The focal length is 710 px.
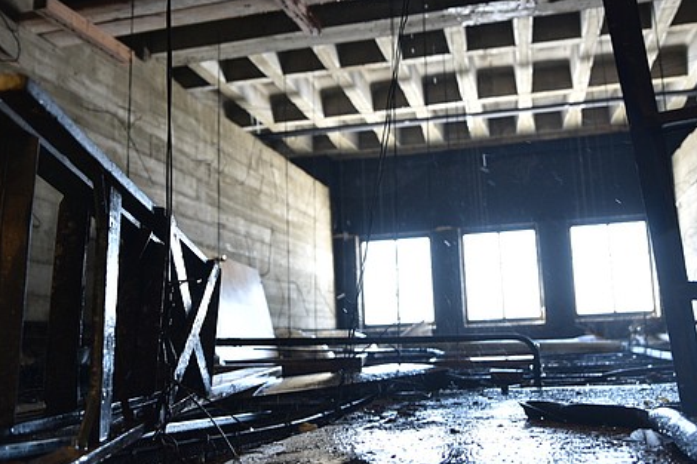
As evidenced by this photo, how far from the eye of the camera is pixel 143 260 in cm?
277

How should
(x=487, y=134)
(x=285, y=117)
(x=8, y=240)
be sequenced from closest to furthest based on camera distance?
(x=8, y=240) < (x=285, y=117) < (x=487, y=134)

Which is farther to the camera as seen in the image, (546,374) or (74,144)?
(546,374)

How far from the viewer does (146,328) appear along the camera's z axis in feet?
9.10

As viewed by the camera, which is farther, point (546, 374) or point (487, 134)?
point (487, 134)

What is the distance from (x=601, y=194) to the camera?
12828 mm

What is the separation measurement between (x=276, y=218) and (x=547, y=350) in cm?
416

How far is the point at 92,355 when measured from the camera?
1975 mm

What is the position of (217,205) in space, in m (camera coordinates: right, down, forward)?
(-1.59, -0.32, 8.42)

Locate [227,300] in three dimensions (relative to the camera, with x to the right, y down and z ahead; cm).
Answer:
(-118, 66, 680)

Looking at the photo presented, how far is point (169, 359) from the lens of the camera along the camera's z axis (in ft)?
8.81

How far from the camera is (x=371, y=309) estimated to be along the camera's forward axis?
13775mm

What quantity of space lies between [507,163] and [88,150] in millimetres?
11905

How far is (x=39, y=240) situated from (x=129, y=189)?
3.23 metres

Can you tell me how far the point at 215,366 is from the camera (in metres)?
4.08

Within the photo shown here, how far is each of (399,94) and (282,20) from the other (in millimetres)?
3483

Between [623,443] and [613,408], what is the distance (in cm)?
46

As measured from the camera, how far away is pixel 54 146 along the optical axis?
200 centimetres

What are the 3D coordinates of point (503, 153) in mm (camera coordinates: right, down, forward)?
(2796, -1444, 13321)

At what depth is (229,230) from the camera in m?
8.66

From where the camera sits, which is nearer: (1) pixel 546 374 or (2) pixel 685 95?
(1) pixel 546 374

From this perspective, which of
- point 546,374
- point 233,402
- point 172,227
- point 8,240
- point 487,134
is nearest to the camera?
point 8,240

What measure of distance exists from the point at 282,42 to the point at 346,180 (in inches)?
279
